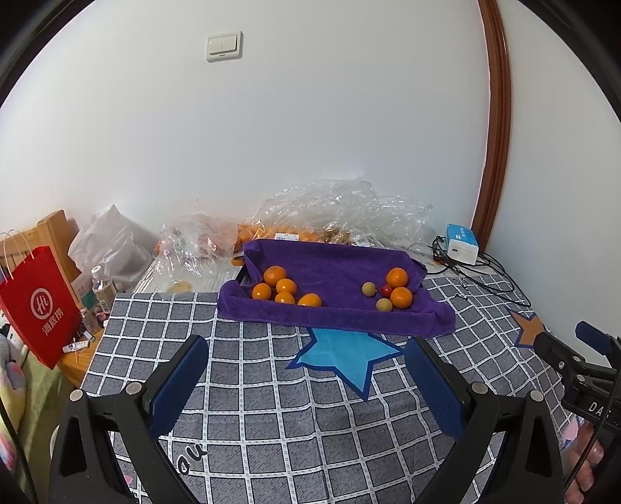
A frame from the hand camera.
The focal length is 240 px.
> how much behind the spot at (x=345, y=461) is the purple towel-lined tray near (x=333, y=267)
Subtracting the depth of the spot at (x=345, y=461) from that of the purple towel-lined tray near (x=333, y=267) gives 30.7 cm.
> Estimate the camera's range to the grey checked cloth near (x=253, y=411).
The estimated depth of the grey checked cloth near (x=253, y=411) from the camera is 23.5 cm.
> What's the length of the vector from the purple towel-lined tray near (x=333, y=267) to the grey checked cloth near (x=253, y=411)?
The Euclidean distance from the purple towel-lined tray near (x=333, y=267) to the grey checked cloth near (x=253, y=411) measures 32.8 cm.
> Pick the nearer of the spot at (x=314, y=72) and the spot at (x=233, y=333).
Of the two, the spot at (x=314, y=72) and the spot at (x=233, y=333), the one nearest the camera is the spot at (x=233, y=333).
> Could you figure out which of the spot at (x=355, y=340) and the spot at (x=300, y=130) is farther away?
For the spot at (x=355, y=340) versus the spot at (x=300, y=130), the deeper object is the spot at (x=300, y=130).
> what depth is the spot at (x=157, y=320) at
The spot at (x=157, y=320) is at a depth of 33.4 cm.
> For this image, determine the depth of the spot at (x=350, y=241).
The camera's distance to the spot at (x=350, y=241) comes out to 53.1 cm.
